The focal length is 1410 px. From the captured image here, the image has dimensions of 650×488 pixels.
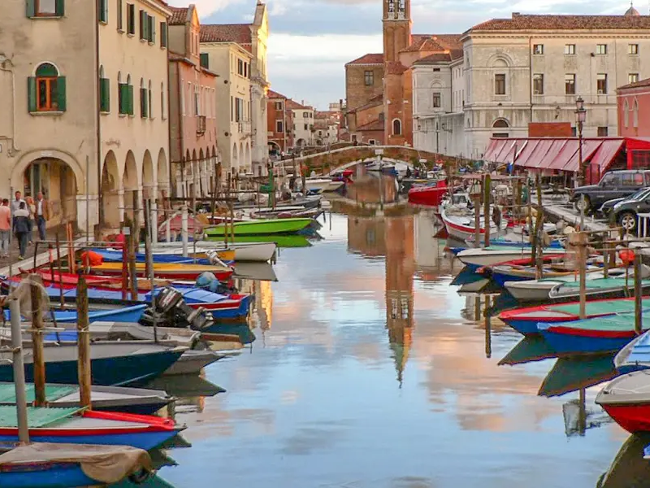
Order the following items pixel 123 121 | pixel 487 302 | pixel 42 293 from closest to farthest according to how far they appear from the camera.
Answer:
pixel 42 293 → pixel 487 302 → pixel 123 121

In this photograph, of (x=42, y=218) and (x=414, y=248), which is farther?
(x=414, y=248)

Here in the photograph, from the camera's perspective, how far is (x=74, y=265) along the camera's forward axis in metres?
29.4

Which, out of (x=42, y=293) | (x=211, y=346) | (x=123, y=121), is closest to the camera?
(x=42, y=293)

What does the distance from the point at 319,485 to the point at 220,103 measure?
182 ft

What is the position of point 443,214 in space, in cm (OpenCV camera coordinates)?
(404, -101, 4828)

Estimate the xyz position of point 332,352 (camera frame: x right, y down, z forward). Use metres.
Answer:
(0.13, 1.81, 23.67)

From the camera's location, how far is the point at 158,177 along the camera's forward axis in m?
47.3

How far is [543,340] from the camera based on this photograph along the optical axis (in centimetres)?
2422

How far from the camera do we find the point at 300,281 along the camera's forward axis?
34869 mm

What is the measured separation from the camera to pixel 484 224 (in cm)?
4178

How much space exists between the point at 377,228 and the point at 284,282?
1854 centimetres

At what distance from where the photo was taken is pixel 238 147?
73189 mm

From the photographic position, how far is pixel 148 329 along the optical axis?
21584 millimetres

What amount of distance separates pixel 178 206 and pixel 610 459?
34931 millimetres

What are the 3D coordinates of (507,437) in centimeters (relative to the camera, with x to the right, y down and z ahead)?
(218, 232, 1683)

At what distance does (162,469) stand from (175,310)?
9.30 metres

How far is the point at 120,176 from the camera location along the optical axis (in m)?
38.6

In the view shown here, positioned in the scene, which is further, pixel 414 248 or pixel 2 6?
pixel 414 248

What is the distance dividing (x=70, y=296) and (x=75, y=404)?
10.6m

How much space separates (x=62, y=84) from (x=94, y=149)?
5.82ft

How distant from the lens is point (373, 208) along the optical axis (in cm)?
6465

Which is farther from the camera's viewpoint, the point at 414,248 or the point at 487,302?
the point at 414,248
